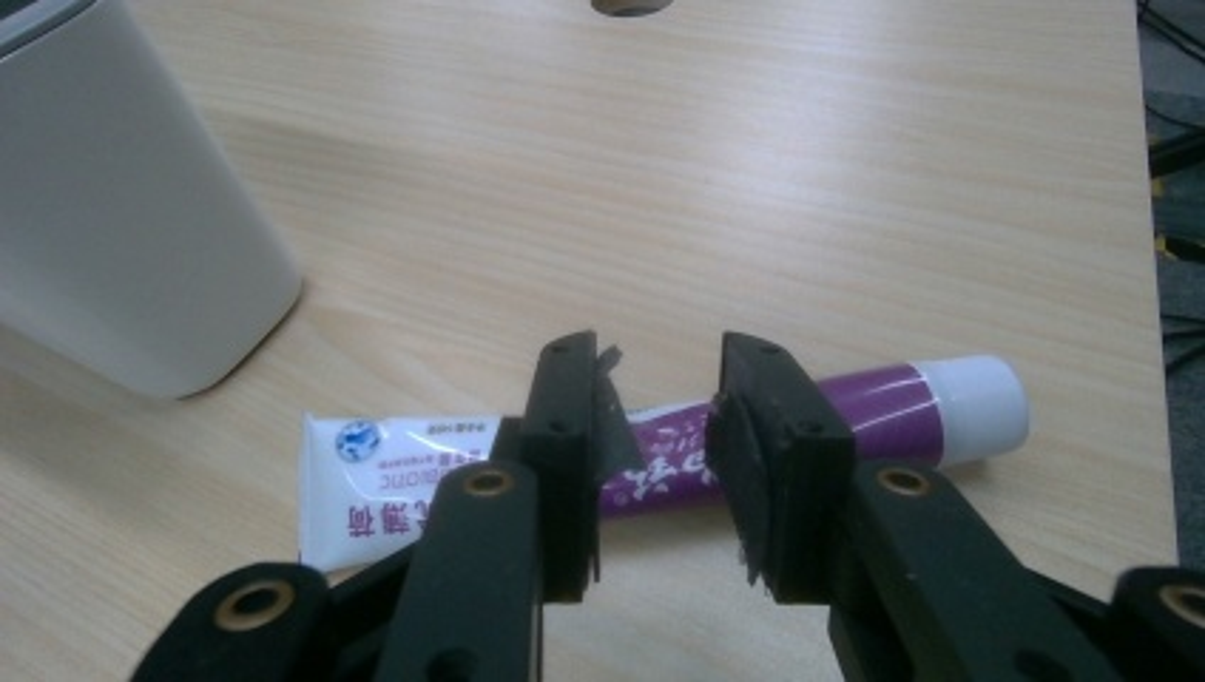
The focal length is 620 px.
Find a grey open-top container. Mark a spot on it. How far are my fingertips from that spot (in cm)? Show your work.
Where the fingertips would meet: pixel (650, 376), depth ≈ 11.2 cm
Grey open-top container: pixel (115, 214), depth ≈ 16.7 cm
Ahead = object depth − fingertip depth = 16.7 − 11.2 = 5.5 cm
Right of the fingertips ≈ -14.1 cm
Down from the fingertips ≈ -4.1 cm
Total distance = √(ahead² + right² + down²) = √(5.5² + (-14.1)² + (-4.1)²) = 15.7 cm
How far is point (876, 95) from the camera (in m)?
0.282
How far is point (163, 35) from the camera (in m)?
0.392
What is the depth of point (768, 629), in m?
0.154
